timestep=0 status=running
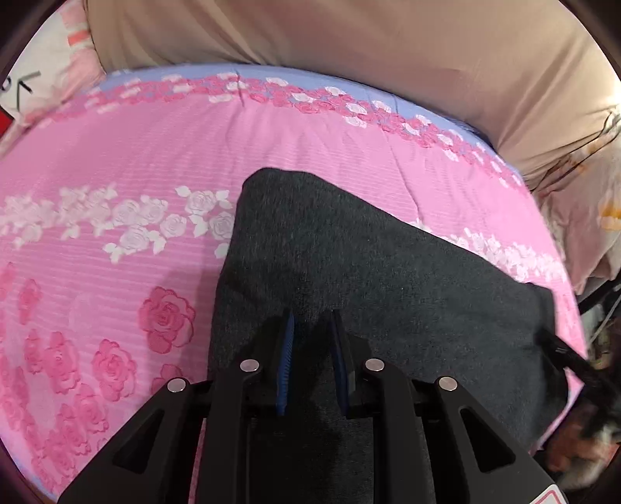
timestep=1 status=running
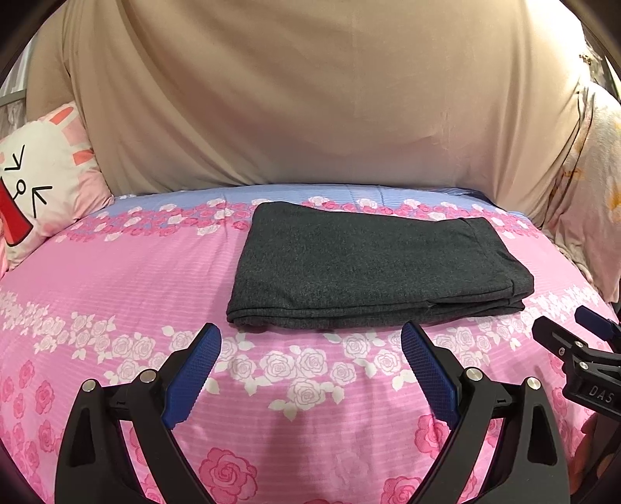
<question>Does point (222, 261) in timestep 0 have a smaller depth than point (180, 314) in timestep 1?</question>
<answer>Yes</answer>
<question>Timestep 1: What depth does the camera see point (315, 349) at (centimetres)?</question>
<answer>18.3</answer>
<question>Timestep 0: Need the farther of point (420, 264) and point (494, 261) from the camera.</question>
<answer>point (494, 261)</answer>
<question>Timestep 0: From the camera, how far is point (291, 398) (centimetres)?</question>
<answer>10.7</answer>
